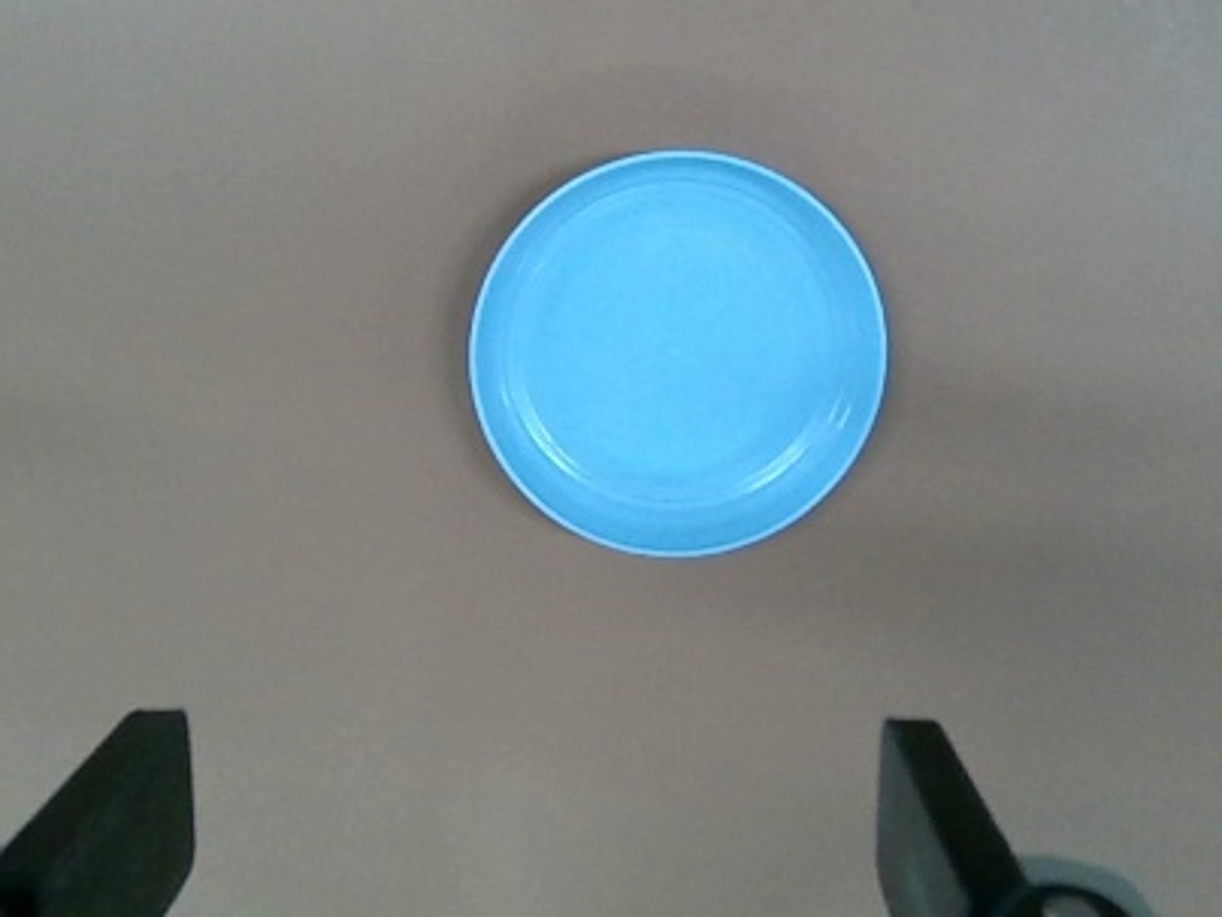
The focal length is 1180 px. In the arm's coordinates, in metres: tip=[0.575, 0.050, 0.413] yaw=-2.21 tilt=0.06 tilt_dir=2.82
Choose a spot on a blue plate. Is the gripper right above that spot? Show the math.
Blue plate: pixel (682, 319)
Where the gripper would land: (576, 293)
Offset right in the picture: about 0.050 m
Offset up in the picture: about -0.014 m
Picture right, in the arm's axes = (cos(yaw), sin(yaw)) = (cos(-2.21), sin(-2.21)) = (-0.597, -0.803)
Picture up, in the arm's axes = (-sin(yaw), cos(yaw)) = (0.803, -0.597)
Move = offset right * picture right + offset up * picture up = 0.050 * (-0.597, -0.803) + (-0.014) * (0.803, -0.597) = (-0.041, -0.032) m
Goal = tip + move = (0.575, 0.050) + (-0.041, -0.032) = (0.534, 0.018) m
Distance to move = sqrt((-0.041)^2 + (-0.032)^2) = 0.052 m
Lined up (within 0.02 m)? 0.052 >= 0.02, so no
